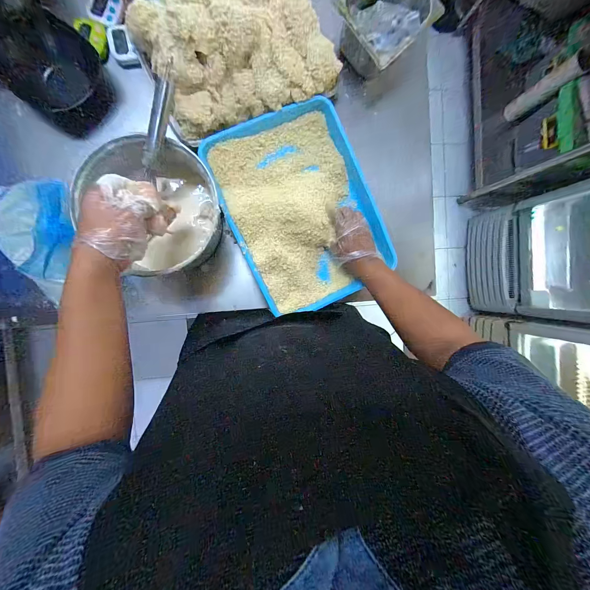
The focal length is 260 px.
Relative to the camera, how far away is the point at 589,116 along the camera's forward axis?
3.553 ft

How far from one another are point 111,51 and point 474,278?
5.481 ft

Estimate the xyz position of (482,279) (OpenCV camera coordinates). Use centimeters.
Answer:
(99.4, -8.0, 137.3)

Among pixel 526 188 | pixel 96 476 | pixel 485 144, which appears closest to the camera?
pixel 96 476

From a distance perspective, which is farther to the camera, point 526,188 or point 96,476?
point 526,188

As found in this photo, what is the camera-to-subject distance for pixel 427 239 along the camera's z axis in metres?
0.66

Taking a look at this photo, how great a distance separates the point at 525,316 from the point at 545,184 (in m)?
0.58

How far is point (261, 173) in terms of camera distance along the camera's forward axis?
566 millimetres

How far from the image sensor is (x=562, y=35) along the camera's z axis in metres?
1.24

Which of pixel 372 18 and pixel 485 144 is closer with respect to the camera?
pixel 372 18

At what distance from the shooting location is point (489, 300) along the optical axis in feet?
4.43

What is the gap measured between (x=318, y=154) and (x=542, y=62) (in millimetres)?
1605

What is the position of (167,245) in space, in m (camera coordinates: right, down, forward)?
(-0.258, -0.100, 0.524)

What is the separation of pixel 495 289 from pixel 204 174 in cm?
146.2

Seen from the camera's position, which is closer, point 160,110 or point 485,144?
point 160,110

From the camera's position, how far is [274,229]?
55.3 cm

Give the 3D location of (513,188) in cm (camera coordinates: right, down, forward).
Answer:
(103.6, -50.7, 123.1)

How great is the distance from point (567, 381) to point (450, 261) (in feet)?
2.45

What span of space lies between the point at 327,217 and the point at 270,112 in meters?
0.24

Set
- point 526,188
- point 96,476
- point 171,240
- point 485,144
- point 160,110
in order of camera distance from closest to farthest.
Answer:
1. point 96,476
2. point 160,110
3. point 171,240
4. point 526,188
5. point 485,144

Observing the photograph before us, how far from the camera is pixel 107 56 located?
0.54 metres

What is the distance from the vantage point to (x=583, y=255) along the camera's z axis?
3.413 ft

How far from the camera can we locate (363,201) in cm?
58.1
